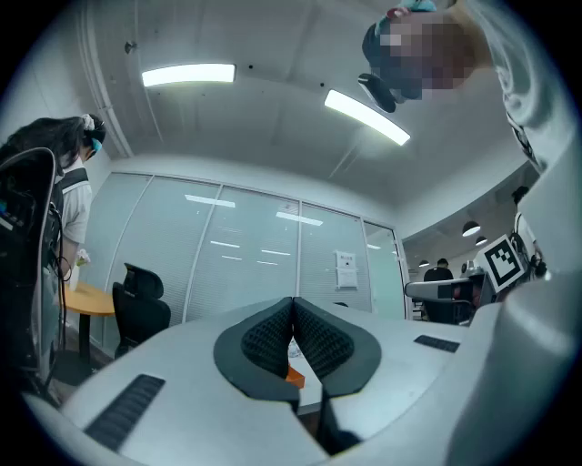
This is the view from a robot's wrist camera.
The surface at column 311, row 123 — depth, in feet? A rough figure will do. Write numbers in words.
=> Seven feet.
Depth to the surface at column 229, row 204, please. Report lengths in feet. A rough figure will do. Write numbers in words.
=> Six feet.
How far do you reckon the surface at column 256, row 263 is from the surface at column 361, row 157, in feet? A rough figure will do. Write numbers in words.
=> Ten feet.
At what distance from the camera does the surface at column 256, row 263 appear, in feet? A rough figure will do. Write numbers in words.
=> Five feet.
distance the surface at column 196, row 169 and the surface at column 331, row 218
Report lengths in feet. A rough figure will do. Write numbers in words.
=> Eight feet.
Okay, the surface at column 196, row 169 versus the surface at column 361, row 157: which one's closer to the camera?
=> The surface at column 196, row 169.
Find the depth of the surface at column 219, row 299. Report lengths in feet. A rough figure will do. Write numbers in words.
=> Four feet.
